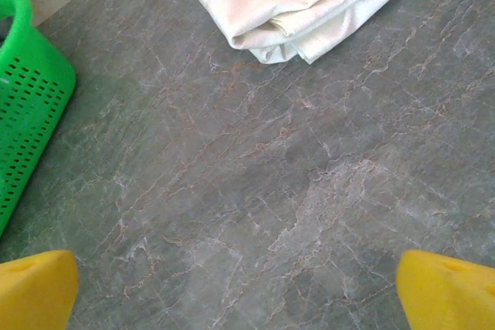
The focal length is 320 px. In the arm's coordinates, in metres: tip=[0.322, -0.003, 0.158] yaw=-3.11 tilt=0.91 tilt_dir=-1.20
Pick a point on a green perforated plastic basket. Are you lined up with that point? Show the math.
Green perforated plastic basket: at (20, 99)
Going straight down, the gripper lands at: (320, 269)
Error right in the image ≈ -0.245 m
Error up in the image ≈ 0.147 m
Image right, in the arm's axes = (cos(yaw), sin(yaw)) = (cos(-3.11), sin(-3.11)) = (-1.000, -0.032)
Image up, in the arm's axes = (-sin(yaw), cos(yaw)) = (0.032, -1.000)
Move = error right * image right + error up * image up = -0.245 * (-1.000, -0.032) + 0.147 * (0.032, -1.000) = (0.250, -0.139) m
Target = tip + move = (0.322, -0.003) + (0.250, -0.139) = (0.572, -0.142) m
Length of the move = sqrt(0.250^2 + (-0.139)^2) = 0.286 m
Lined up (within 0.02 m)? 0.286 >= 0.02, so no
